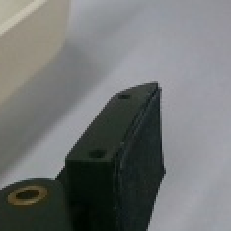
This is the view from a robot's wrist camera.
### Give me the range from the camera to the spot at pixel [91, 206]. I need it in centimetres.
Depth: 7.7 cm.

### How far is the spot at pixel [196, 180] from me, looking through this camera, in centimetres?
About 18.2 cm.

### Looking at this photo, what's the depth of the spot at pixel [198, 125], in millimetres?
Depth: 196 mm.

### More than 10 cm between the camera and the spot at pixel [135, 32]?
yes

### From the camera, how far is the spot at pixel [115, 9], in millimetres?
Close to 230 mm.

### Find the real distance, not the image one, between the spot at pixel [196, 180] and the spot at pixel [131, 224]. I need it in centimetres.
Straight line: 10.5 cm.

